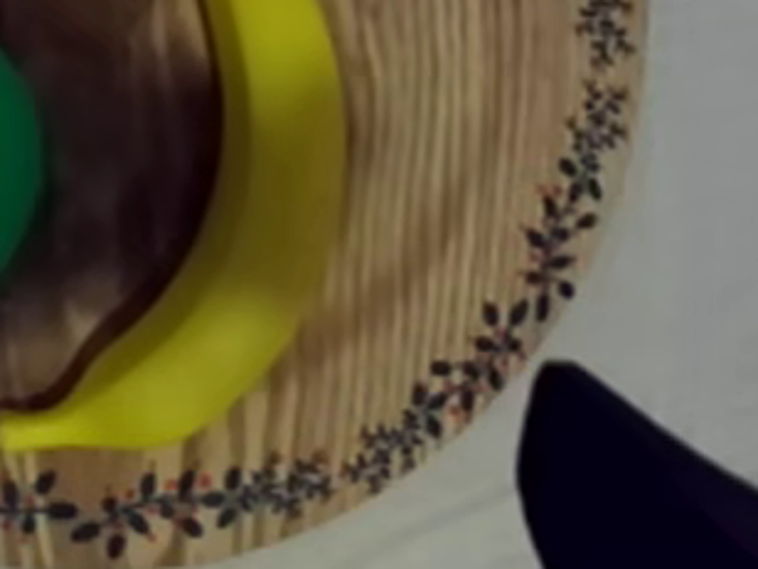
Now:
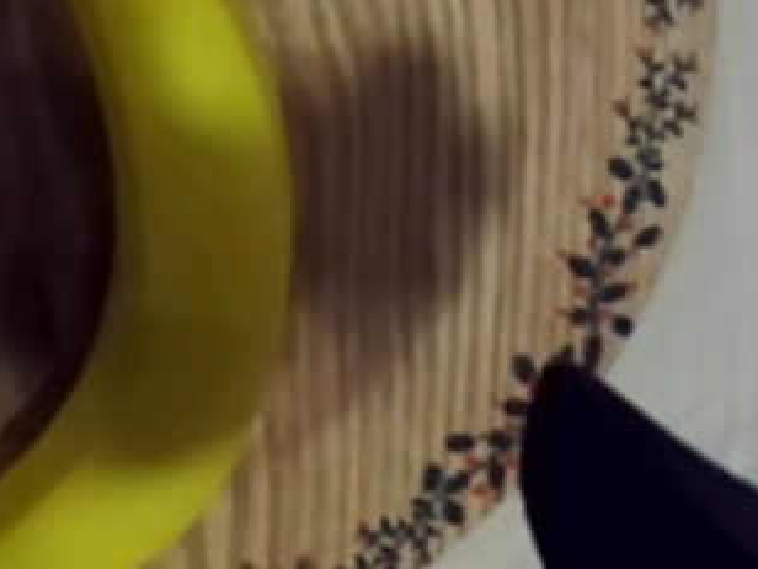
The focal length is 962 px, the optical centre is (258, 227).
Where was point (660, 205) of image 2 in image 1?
[597, 198]
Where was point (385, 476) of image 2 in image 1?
[384, 390]
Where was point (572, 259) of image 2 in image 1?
[529, 232]
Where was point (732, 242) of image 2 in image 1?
[651, 243]
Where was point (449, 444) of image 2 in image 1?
[432, 368]
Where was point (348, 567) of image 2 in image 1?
[351, 464]
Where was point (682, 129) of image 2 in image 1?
[615, 143]
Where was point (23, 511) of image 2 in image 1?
[128, 369]
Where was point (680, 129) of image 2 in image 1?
[613, 143]
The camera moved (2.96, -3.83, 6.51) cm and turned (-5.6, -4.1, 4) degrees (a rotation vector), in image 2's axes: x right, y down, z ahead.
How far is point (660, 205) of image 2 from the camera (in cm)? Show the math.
Match in image 1: (597, 198)
Lens distortion: too large to triangulate
Depth ~ 20.4 cm
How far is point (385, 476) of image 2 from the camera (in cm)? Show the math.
Match in image 1: (384, 390)
Lens distortion: too large to triangulate
Depth ~ 20.6 cm
